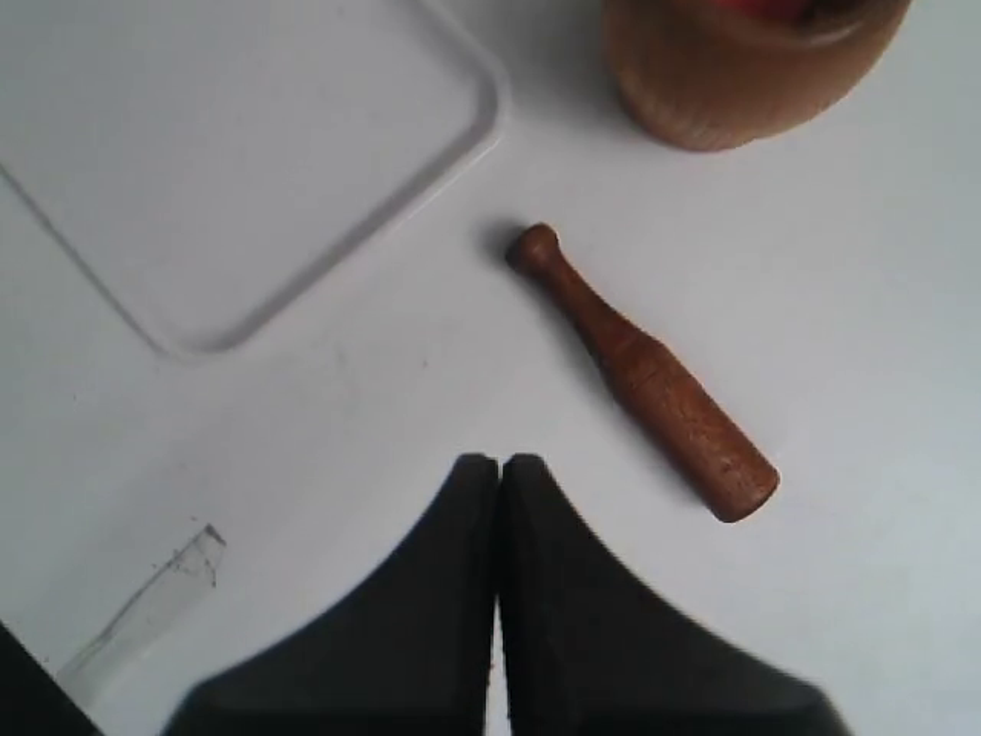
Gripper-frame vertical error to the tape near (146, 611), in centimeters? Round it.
15 cm down

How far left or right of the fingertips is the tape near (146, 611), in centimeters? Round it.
15 cm to the left

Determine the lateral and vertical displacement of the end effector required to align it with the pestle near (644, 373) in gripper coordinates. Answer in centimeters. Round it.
6 cm to the right, 4 cm down

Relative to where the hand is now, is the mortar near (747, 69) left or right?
Right

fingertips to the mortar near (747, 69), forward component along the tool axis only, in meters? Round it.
0.15 m

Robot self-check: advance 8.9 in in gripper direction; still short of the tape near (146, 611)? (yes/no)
No

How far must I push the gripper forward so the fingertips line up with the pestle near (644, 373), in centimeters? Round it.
17 cm

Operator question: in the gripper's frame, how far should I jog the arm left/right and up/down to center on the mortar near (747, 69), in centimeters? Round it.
8 cm to the right, 7 cm up

